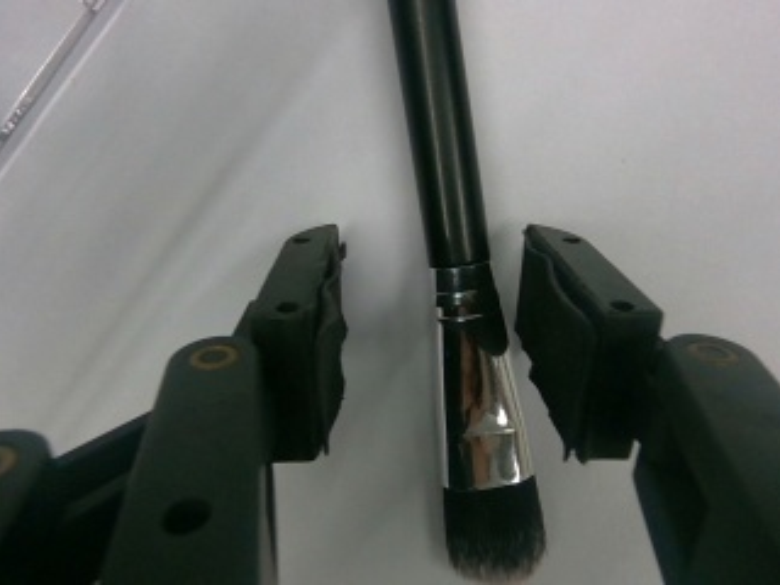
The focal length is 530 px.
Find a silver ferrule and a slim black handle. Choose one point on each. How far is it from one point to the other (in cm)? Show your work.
Silver ferrule: at (486, 457), depth ≈ 10.5 cm
Slim black handle: at (442, 118), depth ≈ 9.4 cm
Difference in the image plane ≈ 6.5 cm
Depth difference = 10.5 - 9.4 = 1.1 cm
Total distance = sqrt(difference in the image plane^2 + depth difference^2) = sqrt(6.5^2 + 1.1^2) = 6.6 cm
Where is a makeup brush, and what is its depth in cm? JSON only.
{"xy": [493, 505], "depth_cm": 10.7}
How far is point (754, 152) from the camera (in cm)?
10.6
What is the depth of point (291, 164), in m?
0.105
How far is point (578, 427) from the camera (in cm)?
7.9
